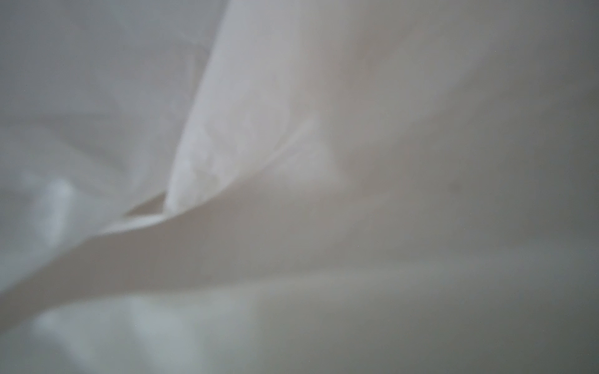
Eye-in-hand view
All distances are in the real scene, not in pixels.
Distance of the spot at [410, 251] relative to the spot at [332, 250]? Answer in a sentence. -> Between the spot at [332, 250] and the spot at [410, 251], the distance is 51 millimetres.
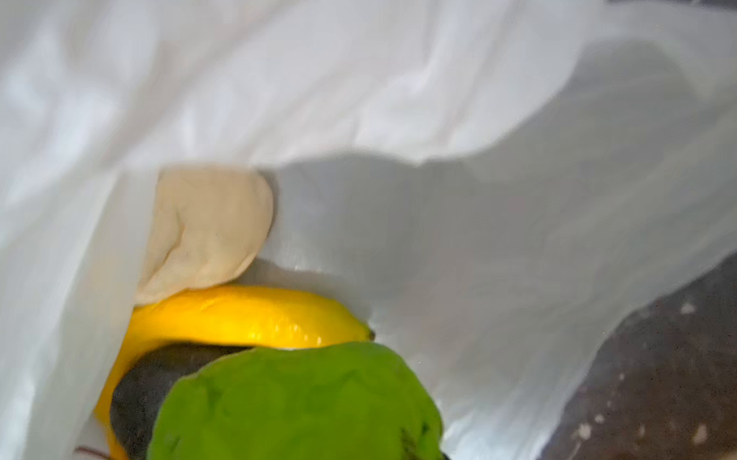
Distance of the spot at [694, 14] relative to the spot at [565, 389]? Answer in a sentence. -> Between the spot at [565, 389] and the spot at [694, 14], the distance is 147 millimetres.
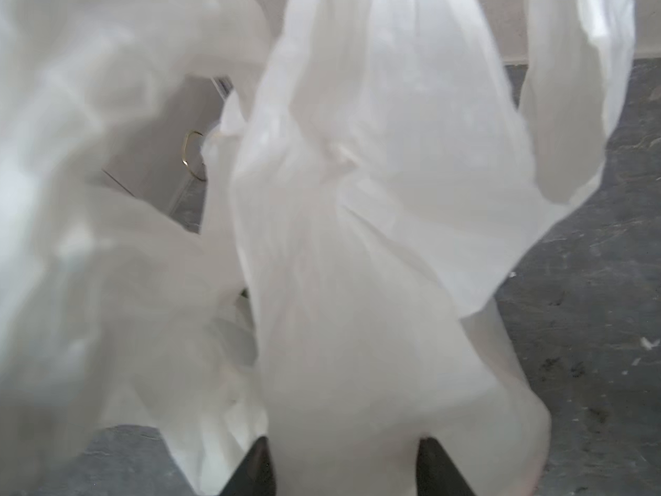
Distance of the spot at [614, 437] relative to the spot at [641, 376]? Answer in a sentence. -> Between the spot at [641, 376] and the spot at [614, 437], the distance is 52 millimetres.
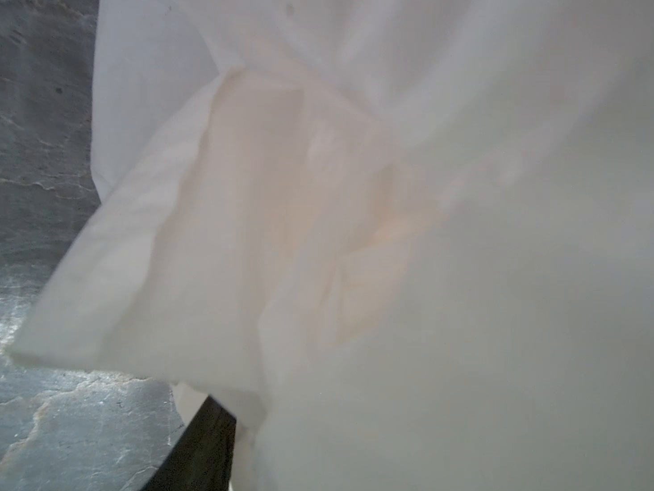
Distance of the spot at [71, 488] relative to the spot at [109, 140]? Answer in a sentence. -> Between the spot at [109, 140] and the spot at [71, 488], the distance is 143 millimetres.
